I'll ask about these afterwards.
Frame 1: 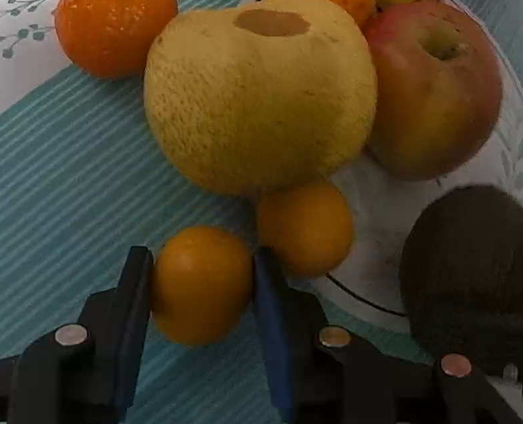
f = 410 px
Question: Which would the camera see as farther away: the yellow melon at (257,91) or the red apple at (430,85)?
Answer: The red apple

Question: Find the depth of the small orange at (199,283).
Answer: 10.8 centimetres

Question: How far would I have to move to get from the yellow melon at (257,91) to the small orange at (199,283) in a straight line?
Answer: 5.2 centimetres

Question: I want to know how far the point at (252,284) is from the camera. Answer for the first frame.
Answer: 11.9 centimetres

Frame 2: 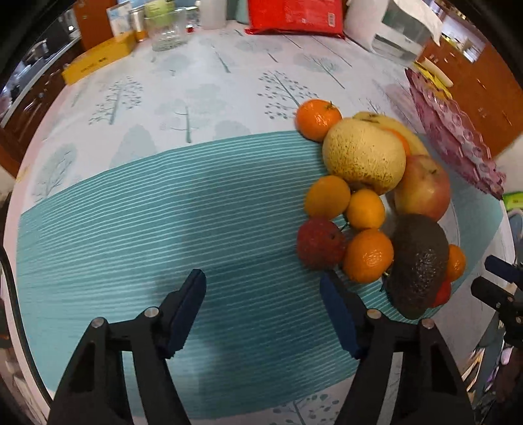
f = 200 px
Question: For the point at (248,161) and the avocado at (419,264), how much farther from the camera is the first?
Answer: 6.6 centimetres

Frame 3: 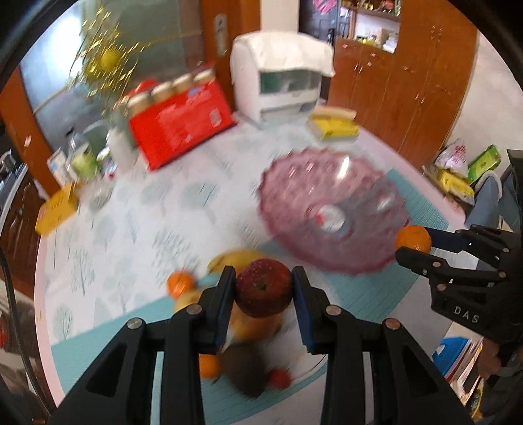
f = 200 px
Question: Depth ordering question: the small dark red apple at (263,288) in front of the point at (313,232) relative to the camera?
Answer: Yep

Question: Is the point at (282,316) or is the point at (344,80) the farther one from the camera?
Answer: The point at (344,80)

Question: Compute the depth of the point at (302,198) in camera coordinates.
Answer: 38.6 centimetres

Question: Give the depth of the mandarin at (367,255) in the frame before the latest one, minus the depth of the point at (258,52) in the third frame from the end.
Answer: 2.2 centimetres

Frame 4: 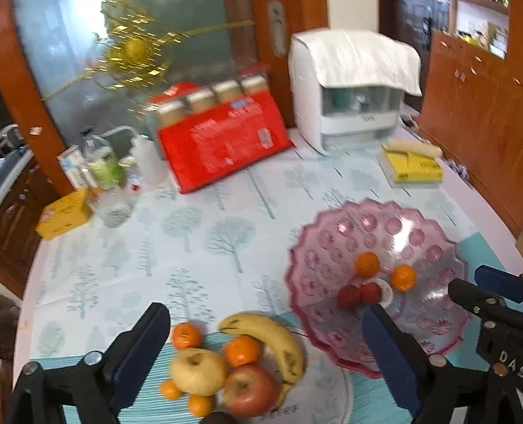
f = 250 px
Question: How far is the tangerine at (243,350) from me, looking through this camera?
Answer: 28.0 centimetres

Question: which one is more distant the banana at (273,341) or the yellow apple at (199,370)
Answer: The banana

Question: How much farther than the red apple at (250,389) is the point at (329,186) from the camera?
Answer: 29.6 centimetres

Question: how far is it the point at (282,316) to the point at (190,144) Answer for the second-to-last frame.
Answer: 45.5 centimetres

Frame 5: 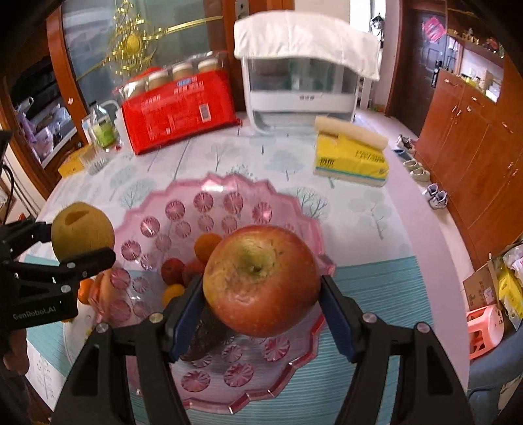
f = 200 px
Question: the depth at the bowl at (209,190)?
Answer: 26.3 centimetres

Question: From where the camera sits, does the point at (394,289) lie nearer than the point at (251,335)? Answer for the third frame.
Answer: Nope

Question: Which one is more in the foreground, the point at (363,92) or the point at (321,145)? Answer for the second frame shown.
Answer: The point at (321,145)

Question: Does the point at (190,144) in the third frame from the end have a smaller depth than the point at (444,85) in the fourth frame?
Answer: Yep

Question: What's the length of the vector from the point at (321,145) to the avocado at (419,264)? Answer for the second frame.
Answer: 14.1 centimetres

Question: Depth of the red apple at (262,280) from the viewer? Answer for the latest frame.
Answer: 8.7 centimetres

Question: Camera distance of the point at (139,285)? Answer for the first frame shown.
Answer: 9.9 centimetres

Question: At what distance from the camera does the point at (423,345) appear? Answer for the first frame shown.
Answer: 12.7 centimetres

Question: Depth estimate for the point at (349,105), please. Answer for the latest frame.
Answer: 35.5 centimetres

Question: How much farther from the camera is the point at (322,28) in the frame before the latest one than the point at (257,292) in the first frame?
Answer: 40.7 centimetres

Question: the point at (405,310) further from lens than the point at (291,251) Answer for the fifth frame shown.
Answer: Yep

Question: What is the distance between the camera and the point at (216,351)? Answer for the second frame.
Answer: 11.6 centimetres

